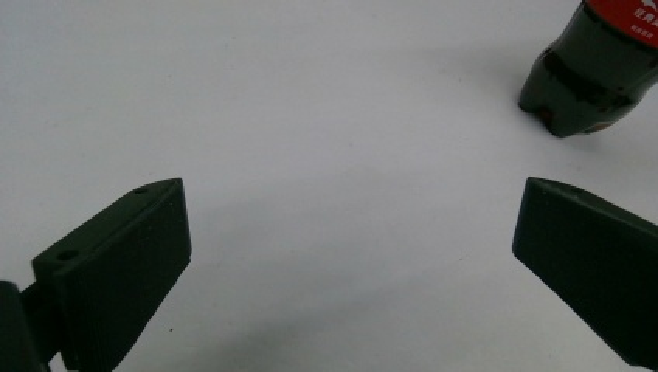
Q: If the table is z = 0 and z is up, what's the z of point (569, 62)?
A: Approximately 38 mm.
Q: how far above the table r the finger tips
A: Approximately 37 mm.
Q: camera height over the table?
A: Approximately 130 mm.
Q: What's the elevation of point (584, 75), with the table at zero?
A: Approximately 38 mm.
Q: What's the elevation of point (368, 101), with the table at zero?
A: Approximately 0 mm.
